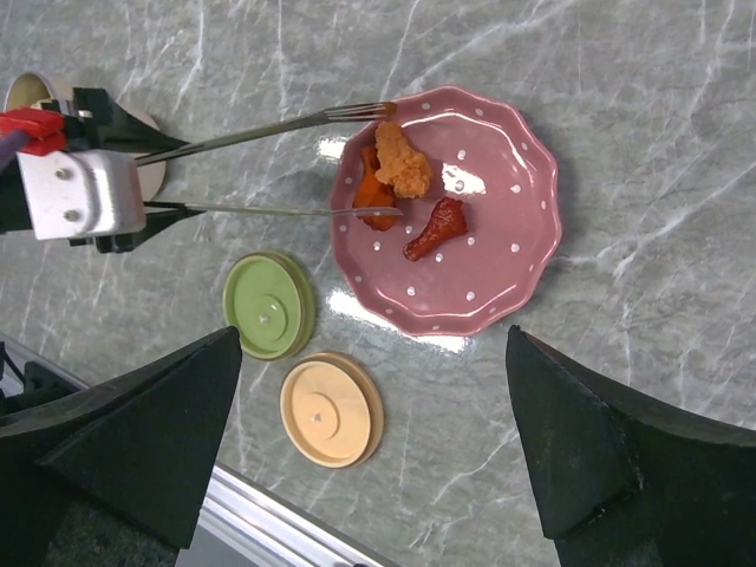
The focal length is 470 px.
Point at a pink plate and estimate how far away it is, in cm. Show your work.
Location: (489, 162)
Edge pixels: (395, 325), (512, 109)
Size in the image = √((512 − 395)² + (325 − 109)²) = 246 px
Actual size ≈ 19.0 cm
Distance = focal length × actual size / size in the image = 470 × 19.0 / 246 = 36.3 cm
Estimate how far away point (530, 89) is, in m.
0.346
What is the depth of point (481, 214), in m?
0.363
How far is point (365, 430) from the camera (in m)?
0.429
